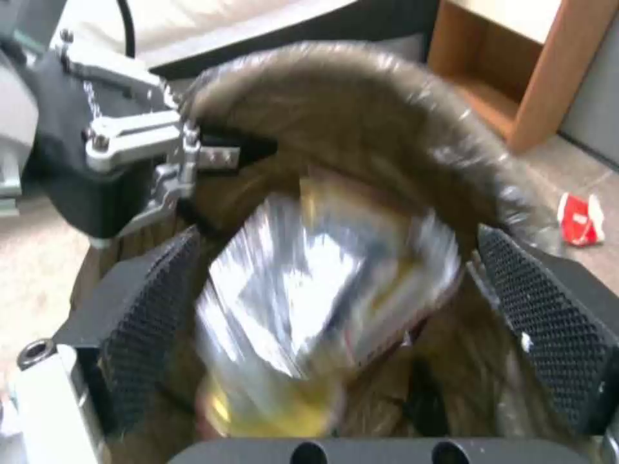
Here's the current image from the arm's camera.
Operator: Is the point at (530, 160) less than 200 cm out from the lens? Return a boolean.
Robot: True
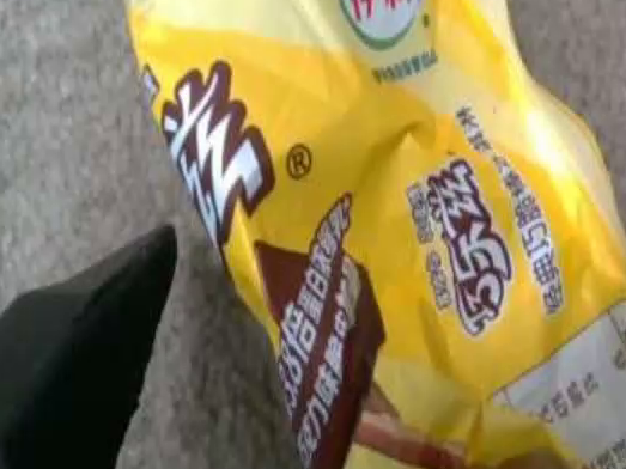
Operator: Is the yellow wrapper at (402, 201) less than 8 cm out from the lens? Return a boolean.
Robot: False
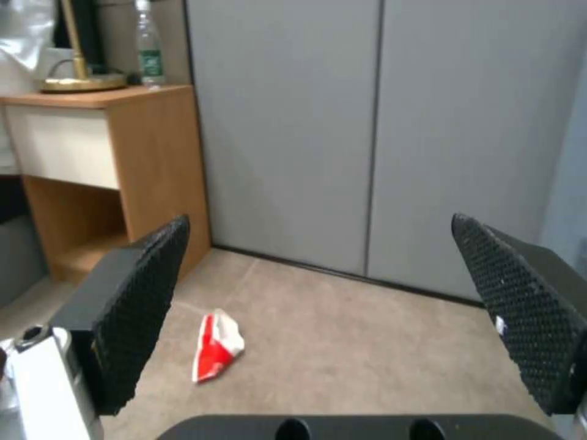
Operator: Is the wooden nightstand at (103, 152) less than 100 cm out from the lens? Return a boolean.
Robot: True
